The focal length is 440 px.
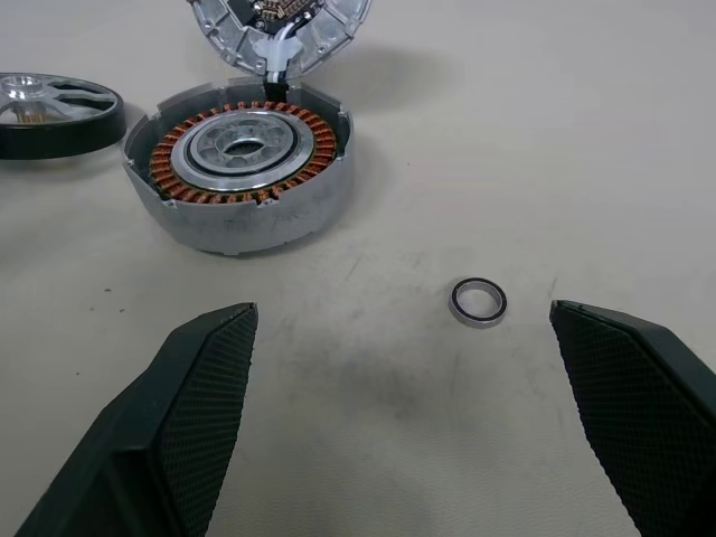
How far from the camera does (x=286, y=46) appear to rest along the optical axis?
205mm

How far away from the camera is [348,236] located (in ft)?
0.603

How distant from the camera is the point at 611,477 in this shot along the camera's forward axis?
0.260ft

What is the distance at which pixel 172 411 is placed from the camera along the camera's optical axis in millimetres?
61

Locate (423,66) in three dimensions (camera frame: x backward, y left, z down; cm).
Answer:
(-27.1, -4.3, -12.4)

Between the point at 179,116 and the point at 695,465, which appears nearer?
the point at 695,465

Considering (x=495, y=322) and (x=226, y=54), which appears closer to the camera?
(x=495, y=322)

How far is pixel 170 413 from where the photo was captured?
6.0 centimetres

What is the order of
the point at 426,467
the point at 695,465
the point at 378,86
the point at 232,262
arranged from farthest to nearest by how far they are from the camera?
the point at 378,86 → the point at 232,262 → the point at 426,467 → the point at 695,465

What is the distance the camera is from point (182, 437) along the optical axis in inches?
2.49

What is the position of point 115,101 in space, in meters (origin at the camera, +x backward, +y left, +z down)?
(-0.226, 0.122, -0.086)

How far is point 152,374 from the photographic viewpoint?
6.7cm

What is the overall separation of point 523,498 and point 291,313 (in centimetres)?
9.2

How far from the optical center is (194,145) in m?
0.185

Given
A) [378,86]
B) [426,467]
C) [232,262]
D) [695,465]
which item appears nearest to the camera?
[695,465]

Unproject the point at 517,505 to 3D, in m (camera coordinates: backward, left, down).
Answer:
(-0.118, -0.044, 0.064)

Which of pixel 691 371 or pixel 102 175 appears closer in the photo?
pixel 691 371

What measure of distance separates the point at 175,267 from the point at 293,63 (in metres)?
0.110

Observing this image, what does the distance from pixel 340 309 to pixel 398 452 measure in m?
0.053

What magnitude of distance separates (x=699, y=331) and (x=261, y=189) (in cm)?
16.5

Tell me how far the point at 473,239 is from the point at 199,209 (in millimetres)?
106

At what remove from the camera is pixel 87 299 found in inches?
6.43

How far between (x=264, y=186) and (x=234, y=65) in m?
0.084
